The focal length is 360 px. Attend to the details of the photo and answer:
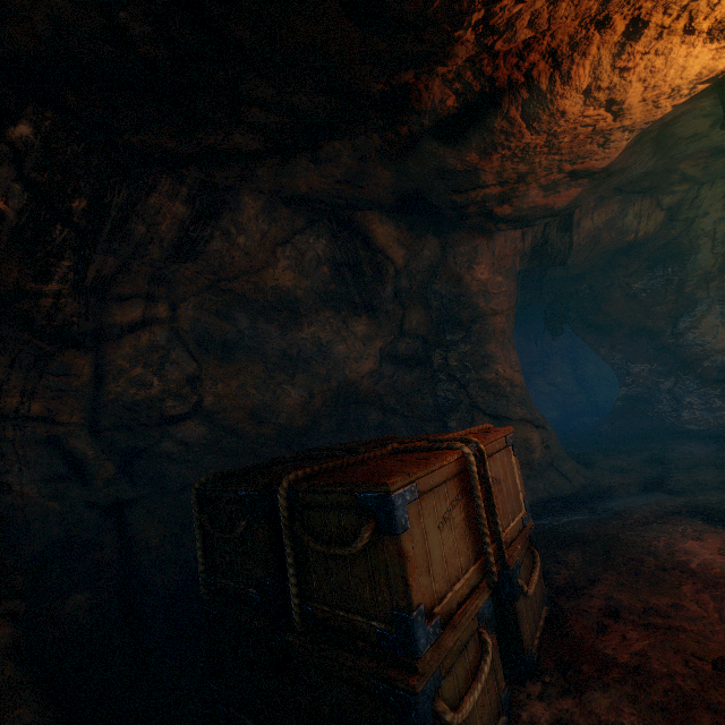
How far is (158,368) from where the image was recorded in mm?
4922

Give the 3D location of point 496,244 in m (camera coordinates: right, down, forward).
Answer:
(2.50, -2.20, 6.75)

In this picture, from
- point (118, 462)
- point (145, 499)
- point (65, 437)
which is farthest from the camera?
point (118, 462)

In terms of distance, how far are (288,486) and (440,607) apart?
3.63ft

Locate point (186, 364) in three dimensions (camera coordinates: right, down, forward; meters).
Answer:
(-2.47, 0.02, 5.09)

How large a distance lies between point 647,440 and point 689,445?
4.28ft

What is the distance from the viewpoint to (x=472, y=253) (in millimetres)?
6637

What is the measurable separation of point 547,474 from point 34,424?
7.52 metres

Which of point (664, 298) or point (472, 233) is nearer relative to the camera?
point (472, 233)

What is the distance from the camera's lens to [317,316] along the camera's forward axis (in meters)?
6.58

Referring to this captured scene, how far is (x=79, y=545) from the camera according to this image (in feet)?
12.9

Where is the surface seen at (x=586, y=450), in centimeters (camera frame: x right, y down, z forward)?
(602, 236, 975)

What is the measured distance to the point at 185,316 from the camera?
206 inches

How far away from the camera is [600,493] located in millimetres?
6285

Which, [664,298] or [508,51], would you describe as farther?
[664,298]

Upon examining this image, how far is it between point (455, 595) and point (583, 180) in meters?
5.67

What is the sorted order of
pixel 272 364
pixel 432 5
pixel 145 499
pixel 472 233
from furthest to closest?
pixel 472 233
pixel 272 364
pixel 145 499
pixel 432 5

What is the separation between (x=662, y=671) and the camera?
2492mm

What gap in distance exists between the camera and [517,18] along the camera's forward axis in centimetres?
239

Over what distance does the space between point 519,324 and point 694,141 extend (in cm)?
1156

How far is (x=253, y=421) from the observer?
5539 millimetres

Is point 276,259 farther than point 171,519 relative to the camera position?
Yes

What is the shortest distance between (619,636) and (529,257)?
21.5 ft
